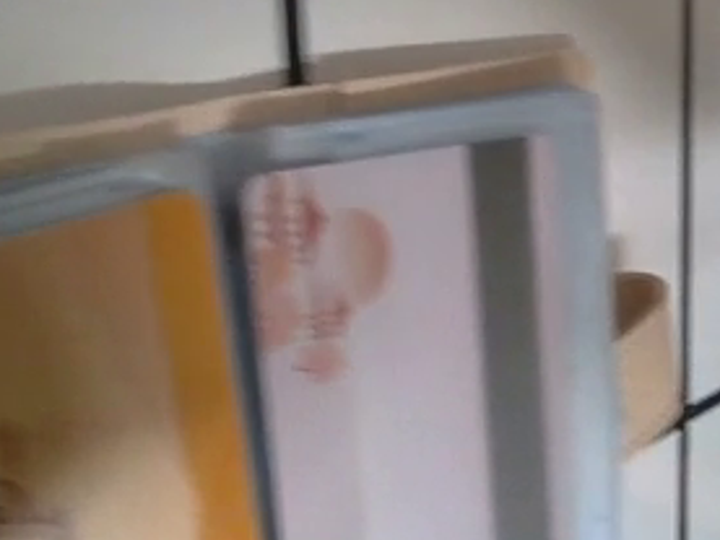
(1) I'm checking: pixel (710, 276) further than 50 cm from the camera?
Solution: No
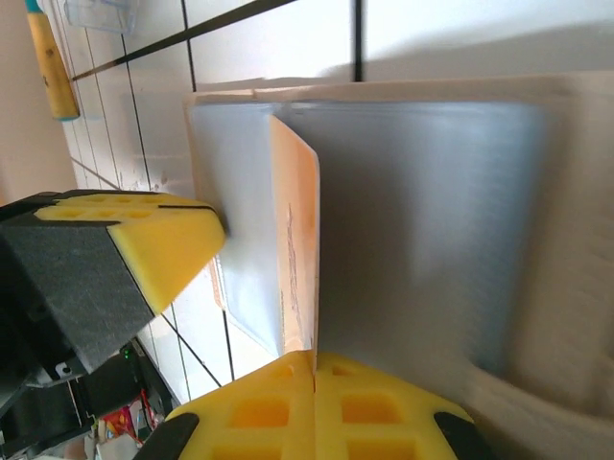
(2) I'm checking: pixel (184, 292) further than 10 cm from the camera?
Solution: Yes
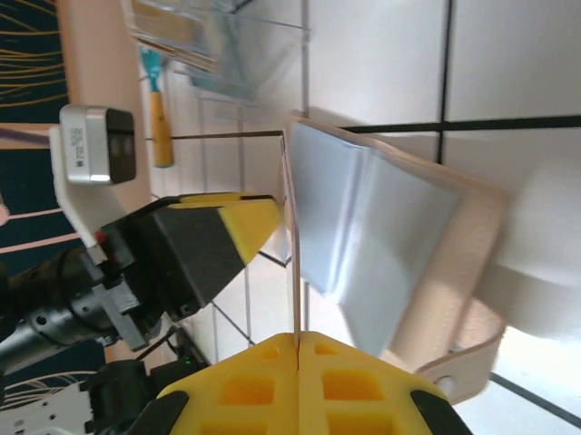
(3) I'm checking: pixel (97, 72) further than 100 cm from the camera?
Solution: No
